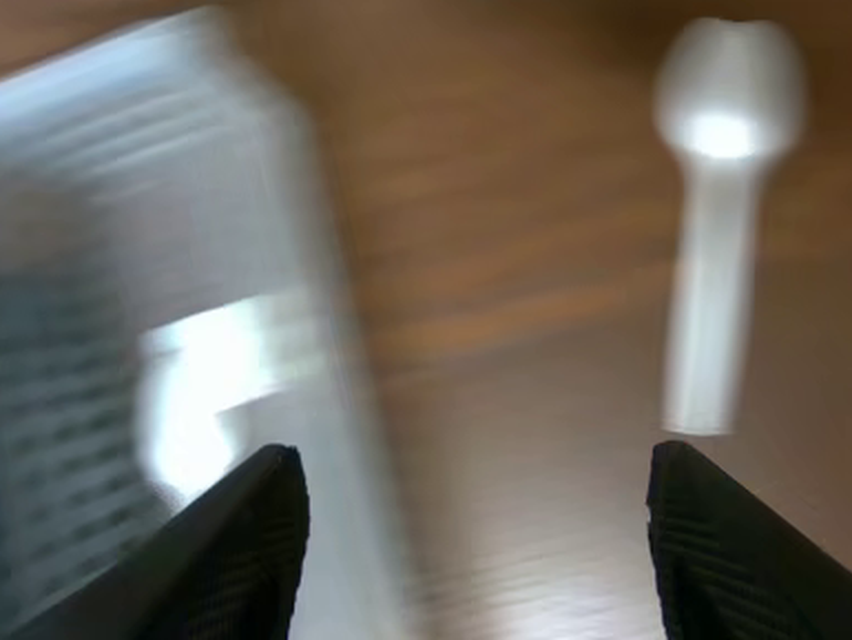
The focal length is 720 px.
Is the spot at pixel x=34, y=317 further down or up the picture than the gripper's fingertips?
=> Up.
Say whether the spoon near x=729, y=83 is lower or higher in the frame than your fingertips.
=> Higher.
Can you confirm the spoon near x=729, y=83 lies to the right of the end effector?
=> Yes.
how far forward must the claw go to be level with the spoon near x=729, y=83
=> 22 centimeters.
